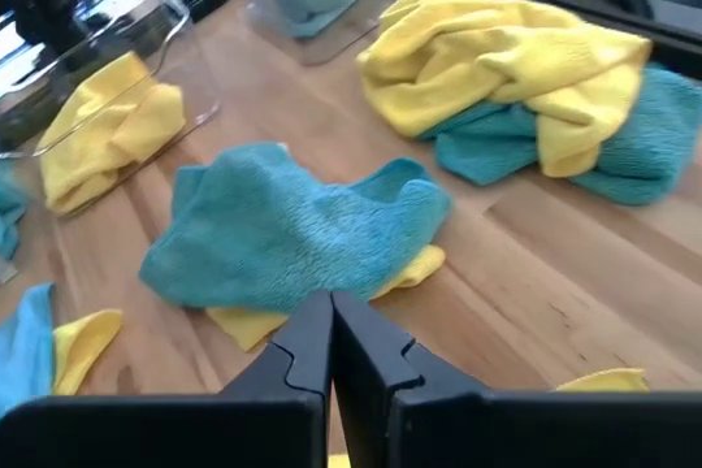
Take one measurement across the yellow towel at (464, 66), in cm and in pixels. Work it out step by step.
Physical span ≈ 19.3 cm
Edge pixels: (376, 41), (627, 112)
Span in the image = √((627 - 376)² + (112 - 41)²) = 261 px
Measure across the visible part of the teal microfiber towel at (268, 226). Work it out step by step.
Physical span ≈ 20.2 cm
Edge pixels: (172, 220), (432, 238)
Span in the image = √((432 - 172)² + (238 - 220)²) = 261 px
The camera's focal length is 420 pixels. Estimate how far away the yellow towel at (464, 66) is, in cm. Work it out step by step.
Distance = focal length × physical span / span in the image = 420 × 19.3 / 261 = 31.1 cm
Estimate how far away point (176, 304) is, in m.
0.353
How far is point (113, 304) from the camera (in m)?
0.374
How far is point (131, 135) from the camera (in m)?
0.452
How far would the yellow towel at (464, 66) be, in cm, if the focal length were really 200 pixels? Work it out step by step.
Distance = focal length × physical span / span in the image = 200 × 19.3 / 261 = 14.8 cm
